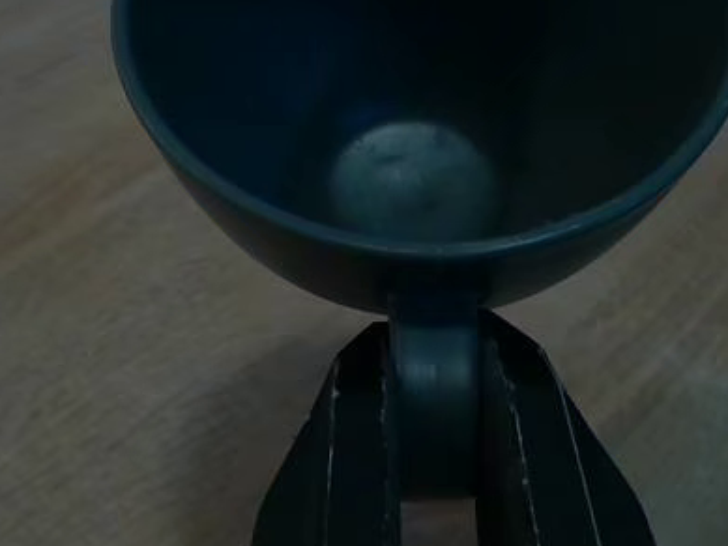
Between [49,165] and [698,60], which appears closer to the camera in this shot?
[698,60]

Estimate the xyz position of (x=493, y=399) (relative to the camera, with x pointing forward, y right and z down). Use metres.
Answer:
(0.087, 0.015, 0.014)

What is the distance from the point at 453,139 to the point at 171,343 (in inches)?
4.12

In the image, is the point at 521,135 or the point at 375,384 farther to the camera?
the point at 521,135

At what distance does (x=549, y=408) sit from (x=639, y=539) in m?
0.02

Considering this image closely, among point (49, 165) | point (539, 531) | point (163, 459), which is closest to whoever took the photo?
point (539, 531)

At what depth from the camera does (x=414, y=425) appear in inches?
3.60

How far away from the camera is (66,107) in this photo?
0.918ft

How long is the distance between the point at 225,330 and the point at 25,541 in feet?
0.24

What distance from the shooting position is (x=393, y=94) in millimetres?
161

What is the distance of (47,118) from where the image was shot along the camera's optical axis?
0.28 meters

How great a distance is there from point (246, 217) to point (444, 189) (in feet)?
0.27

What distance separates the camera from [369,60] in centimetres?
15.4

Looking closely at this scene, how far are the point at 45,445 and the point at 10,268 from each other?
0.07 m

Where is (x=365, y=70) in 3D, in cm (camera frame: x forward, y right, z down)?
(15.6, 0.1, -4.2)

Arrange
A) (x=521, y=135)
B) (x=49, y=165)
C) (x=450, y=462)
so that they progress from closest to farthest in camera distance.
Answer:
(x=450, y=462)
(x=521, y=135)
(x=49, y=165)

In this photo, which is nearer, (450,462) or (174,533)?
(450,462)

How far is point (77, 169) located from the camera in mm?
260

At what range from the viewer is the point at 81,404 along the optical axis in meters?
0.21

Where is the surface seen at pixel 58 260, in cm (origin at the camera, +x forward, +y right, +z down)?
(23.7, -9.5, -0.4)

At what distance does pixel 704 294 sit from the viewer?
0.800ft

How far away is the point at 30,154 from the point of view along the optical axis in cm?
26.4

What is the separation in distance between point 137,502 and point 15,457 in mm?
36
